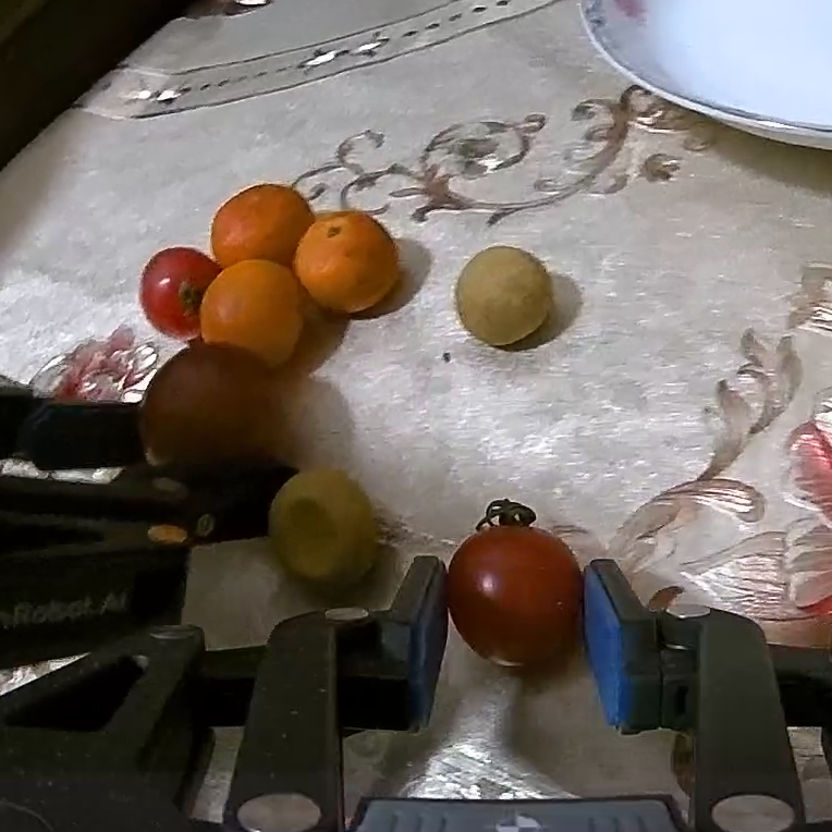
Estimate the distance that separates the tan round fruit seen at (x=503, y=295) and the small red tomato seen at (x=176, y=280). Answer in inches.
The distance is about 4.2 inches.
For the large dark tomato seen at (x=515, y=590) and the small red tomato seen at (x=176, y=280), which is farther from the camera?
The small red tomato, by depth.
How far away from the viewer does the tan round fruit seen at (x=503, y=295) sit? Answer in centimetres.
Approximately 20.4 centimetres.
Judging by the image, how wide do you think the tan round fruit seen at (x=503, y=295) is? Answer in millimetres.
About 25 millimetres, judging by the image.
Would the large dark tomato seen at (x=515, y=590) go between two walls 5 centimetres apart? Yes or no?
yes
